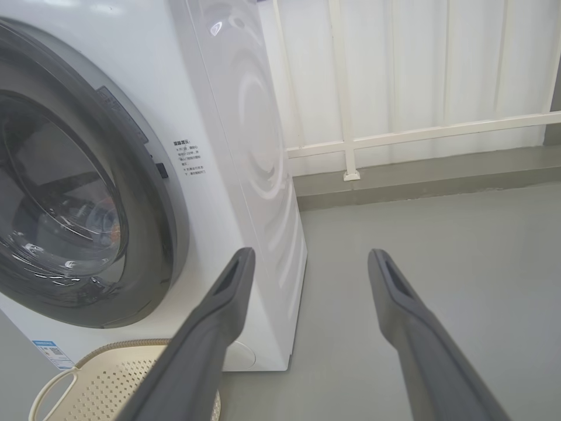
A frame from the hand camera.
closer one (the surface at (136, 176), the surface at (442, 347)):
The surface at (442, 347).
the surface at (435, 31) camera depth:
42.3 in.
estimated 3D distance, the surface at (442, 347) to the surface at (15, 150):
27.0 in.
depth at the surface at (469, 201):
42.9 in.
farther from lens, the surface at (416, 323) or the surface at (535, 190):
The surface at (535, 190).
